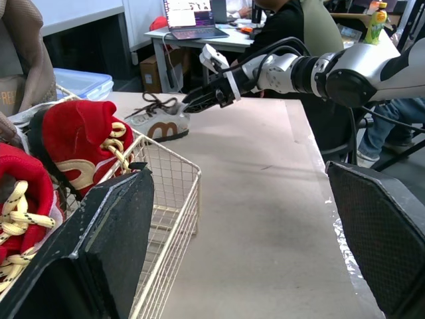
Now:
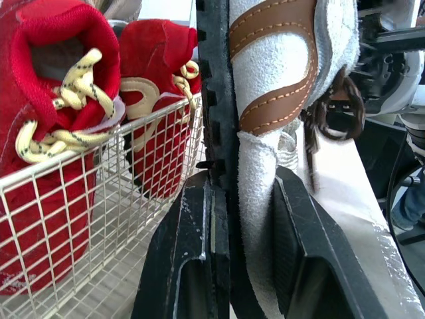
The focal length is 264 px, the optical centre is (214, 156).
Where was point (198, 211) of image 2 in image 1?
on the gripper
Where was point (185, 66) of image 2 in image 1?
[111, 130]
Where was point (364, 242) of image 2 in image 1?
[315, 213]
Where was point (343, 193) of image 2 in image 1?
[295, 169]
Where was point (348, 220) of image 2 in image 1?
[300, 196]
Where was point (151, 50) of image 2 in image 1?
[74, 135]
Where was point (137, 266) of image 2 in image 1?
hidden
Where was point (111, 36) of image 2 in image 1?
[29, 166]
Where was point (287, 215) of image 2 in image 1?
on the gripper
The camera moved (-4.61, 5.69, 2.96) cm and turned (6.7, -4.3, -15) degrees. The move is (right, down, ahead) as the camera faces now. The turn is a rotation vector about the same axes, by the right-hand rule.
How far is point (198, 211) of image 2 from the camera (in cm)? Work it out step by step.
Same point in image 1: it moves with the camera, so can't triangulate
Estimated depth ≈ 6.7 cm
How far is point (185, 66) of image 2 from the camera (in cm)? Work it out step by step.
Same point in image 1: (111, 130)
Lens distortion: small
Corrected for the turn = (111, 130) rotated by (-6.7, 4.3, 15) degrees = (140, 139)
Disparity in y = 139 - 66 = 73 px
Pixels from centre = 139 - 156 = -17 px
Depth = (focal length · move down - pixels from centre · move ahead) / disparity = (264 · 5.69 - (-17) · 2.96) / 73 = (1502.16 - (-50.32)) / 73 = 1552.48 / 73 = 21.3 cm
